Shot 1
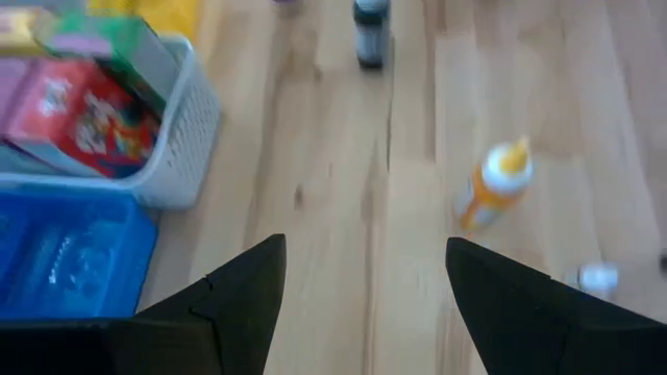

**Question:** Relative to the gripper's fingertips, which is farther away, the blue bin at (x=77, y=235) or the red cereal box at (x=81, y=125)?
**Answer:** the blue bin

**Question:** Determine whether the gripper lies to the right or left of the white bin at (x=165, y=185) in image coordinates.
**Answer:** right

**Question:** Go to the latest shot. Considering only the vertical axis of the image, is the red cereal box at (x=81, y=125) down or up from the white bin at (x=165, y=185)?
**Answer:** up

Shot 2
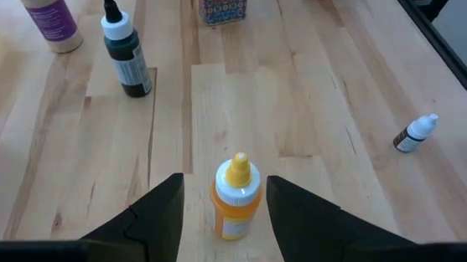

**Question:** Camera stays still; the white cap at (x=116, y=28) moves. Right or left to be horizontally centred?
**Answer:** right

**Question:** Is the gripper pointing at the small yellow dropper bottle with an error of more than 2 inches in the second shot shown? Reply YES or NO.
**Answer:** NO

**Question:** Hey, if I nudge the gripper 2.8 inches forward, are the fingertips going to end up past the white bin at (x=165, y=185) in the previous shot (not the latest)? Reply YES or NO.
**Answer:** NO

